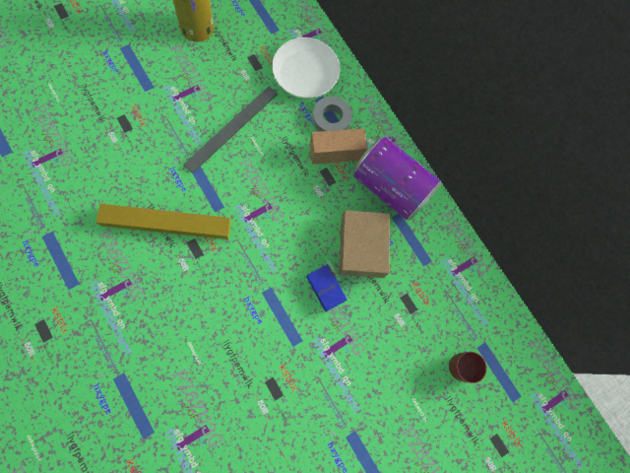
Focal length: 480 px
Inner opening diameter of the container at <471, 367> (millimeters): 39
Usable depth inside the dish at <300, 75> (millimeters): 17
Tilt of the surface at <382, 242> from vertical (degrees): 90
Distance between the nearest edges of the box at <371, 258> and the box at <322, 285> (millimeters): 10
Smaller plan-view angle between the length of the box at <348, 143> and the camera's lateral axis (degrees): 7
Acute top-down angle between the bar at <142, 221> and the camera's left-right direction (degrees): 5
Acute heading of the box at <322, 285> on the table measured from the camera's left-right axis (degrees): 61
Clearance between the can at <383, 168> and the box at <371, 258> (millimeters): 11
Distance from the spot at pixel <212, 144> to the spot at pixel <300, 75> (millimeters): 183
